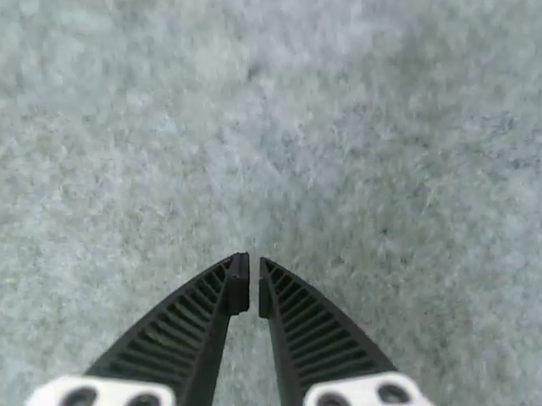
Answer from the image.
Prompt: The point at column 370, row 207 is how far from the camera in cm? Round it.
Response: 15 cm

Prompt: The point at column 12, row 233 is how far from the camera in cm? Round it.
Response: 15 cm

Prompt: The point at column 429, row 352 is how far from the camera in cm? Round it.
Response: 14 cm

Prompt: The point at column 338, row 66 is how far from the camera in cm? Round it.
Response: 16 cm

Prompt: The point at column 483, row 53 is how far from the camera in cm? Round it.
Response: 16 cm

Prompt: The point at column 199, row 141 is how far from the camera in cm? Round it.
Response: 15 cm

